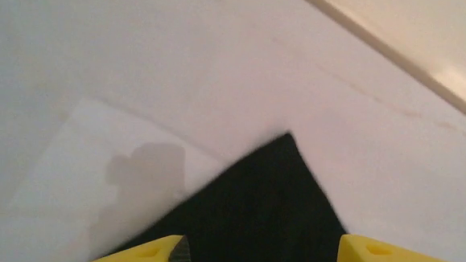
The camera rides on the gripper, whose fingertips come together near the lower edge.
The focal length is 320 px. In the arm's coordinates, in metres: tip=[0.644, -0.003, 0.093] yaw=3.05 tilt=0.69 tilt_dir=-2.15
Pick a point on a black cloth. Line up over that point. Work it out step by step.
Black cloth: at (265, 214)
Spot straight below the gripper: (218, 226)
Gap right in the image: about 0.024 m
Gap up in the image: about 0.004 m
Image right, in the arm's axes = (cos(yaw), sin(yaw)) = (cos(3.05), sin(3.05)) = (-0.996, 0.091)
Image up, in the arm's axes = (-sin(yaw), cos(yaw)) = (-0.091, -0.996)
Move = gap right * image right + gap up * image up = 0.024 * (-0.996, 0.091) + 0.004 * (-0.091, -0.996) = (-0.024, -0.002) m
Goal = tip + move = (0.644, -0.003) + (-0.024, -0.002) = (0.620, -0.005) m
Length of the move = sqrt((-0.024)^2 + (-0.002)^2) = 0.024 m
Lined up before the move (within 0.02 m)? 0.024 >= 0.02, so no
